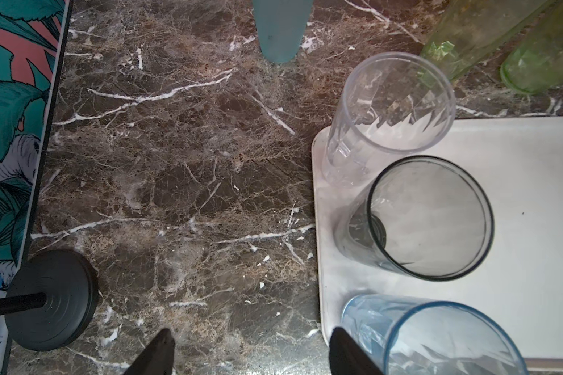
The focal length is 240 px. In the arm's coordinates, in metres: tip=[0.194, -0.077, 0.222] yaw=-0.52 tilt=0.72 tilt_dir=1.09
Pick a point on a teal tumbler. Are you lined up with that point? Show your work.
Teal tumbler: pixel (281, 9)
Spot straight below the gripper: (257, 292)
Offset right in the image ≈ 0.034 m
Offset up in the image ≈ 0.302 m
Image right, in the arm's axes = (cos(yaw), sin(yaw)) = (cos(-0.52), sin(-0.52)) = (0.868, -0.497)
Image up, in the arm's axes = (-sin(yaw), cos(yaw)) = (0.497, 0.868)
Move = offset right × image right + offset up × image up = 0.034 × (0.868, -0.497) + 0.302 × (0.497, 0.868) = (0.180, 0.245) m
Target = tip + move = (0.194, -0.077) + (0.180, 0.245) = (0.374, 0.168) m
Length of the move = √(0.180² + 0.245²) = 0.304 m
Lined up (within 0.02 m)? 0.304 ≥ 0.02, so no
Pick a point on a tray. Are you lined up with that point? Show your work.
Tray: pixel (535, 160)
Spot straight below the gripper: (257, 292)
Offset right in the image ≈ 0.353 m
Offset up in the image ≈ 0.148 m
Image right, in the arm's axes = (cos(yaw), sin(yaw)) = (cos(-0.52), sin(-0.52)) = (0.868, -0.497)
Image up, in the arm's axes = (-sin(yaw), cos(yaw)) = (0.497, 0.868)
Move = offset right × image right + offset up × image up = 0.353 × (0.868, -0.497) + 0.148 × (0.497, 0.868) = (0.380, -0.047) m
Target = tip + move = (0.194, -0.077) + (0.380, -0.047) = (0.574, -0.124) m
Length of the move = √(0.380² + (-0.047)²) = 0.383 m
Lined up (within 0.02 m)? 0.383 ≥ 0.02, so no
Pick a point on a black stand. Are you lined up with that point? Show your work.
Black stand: pixel (47, 306)
Spot straight below the gripper: (257, 292)
Offset right in the image ≈ -0.252 m
Offset up in the image ≈ -0.013 m
Image right, in the arm's axes = (cos(yaw), sin(yaw)) = (cos(-0.52), sin(-0.52)) = (0.868, -0.497)
Image up, in the arm's axes = (-sin(yaw), cos(yaw)) = (0.497, 0.868)
Move = offset right × image right + offset up × image up = -0.252 × (0.868, -0.497) + (-0.013) × (0.497, 0.868) = (-0.225, 0.114) m
Target = tip + move = (0.194, -0.077) + (-0.225, 0.114) = (-0.031, 0.037) m
Length of the move = √((-0.225)² + 0.114²) = 0.252 m
Lined up (within 0.02 m)? 0.252 ≥ 0.02, so no
